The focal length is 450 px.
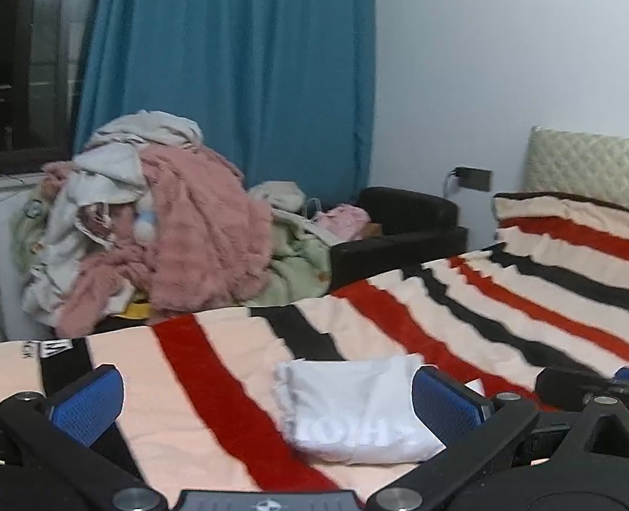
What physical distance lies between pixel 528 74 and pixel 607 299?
99.8 cm

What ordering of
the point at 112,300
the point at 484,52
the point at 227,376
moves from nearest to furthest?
the point at 227,376 → the point at 112,300 → the point at 484,52

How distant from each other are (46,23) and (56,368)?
5.347 ft

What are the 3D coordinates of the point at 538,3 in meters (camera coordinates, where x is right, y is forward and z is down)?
(0.923, 1.438, -1.004)

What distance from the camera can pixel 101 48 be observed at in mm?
1483

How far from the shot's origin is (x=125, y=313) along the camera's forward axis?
1.27 meters

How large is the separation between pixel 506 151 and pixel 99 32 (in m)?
1.69

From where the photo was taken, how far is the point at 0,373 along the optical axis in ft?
1.88

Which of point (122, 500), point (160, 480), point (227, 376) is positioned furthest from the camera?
point (227, 376)

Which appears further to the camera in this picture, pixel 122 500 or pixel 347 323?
pixel 347 323

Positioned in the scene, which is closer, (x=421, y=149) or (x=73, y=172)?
(x=73, y=172)

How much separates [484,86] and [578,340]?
125.4 centimetres

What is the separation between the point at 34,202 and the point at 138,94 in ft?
1.99

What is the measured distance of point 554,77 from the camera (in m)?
1.47

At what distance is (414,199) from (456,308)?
3.514ft

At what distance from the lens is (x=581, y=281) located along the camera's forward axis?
1.11 meters

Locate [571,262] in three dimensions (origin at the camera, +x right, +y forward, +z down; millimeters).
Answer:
(770, 1189, 16)

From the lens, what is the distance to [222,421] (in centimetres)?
59.1

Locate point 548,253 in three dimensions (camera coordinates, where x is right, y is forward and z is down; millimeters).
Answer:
(726, 1260, -8)

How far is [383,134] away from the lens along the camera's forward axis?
89.32 inches

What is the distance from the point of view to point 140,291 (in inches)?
52.53

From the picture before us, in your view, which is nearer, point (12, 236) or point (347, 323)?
point (347, 323)

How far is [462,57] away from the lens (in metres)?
1.80
